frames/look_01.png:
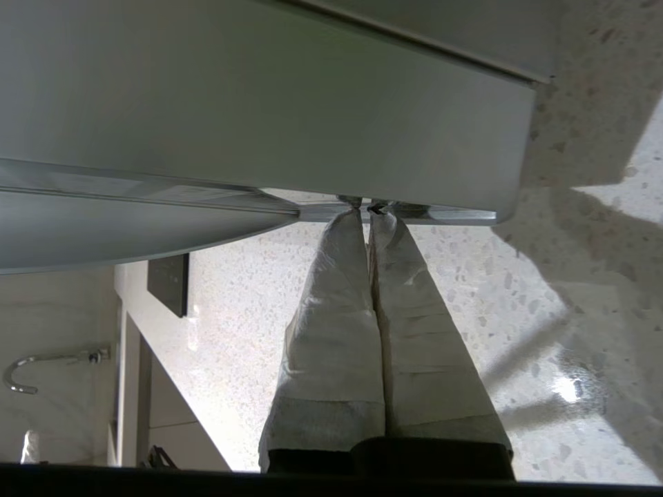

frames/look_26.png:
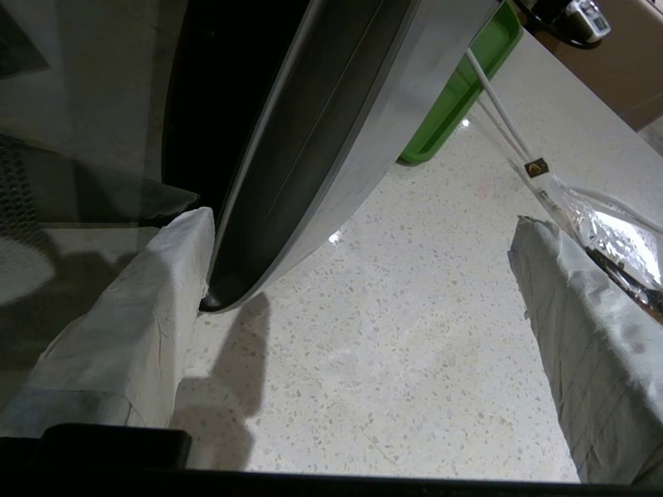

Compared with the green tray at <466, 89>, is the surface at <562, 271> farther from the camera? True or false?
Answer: False
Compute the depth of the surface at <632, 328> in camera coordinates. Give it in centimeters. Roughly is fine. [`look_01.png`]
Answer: 11
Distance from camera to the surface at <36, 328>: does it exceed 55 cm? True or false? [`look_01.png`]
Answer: True
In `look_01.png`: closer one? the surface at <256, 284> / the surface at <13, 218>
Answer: surface at <13, 218>
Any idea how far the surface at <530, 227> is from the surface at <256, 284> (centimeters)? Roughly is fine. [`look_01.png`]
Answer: 21
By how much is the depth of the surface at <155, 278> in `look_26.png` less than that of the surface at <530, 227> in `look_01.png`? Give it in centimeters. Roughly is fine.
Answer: 3
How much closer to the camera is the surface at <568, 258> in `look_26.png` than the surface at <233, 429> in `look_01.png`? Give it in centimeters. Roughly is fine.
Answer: 24
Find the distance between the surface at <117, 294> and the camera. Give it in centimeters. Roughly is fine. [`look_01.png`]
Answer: 118
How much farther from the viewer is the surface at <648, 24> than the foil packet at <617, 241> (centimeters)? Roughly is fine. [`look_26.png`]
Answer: 91
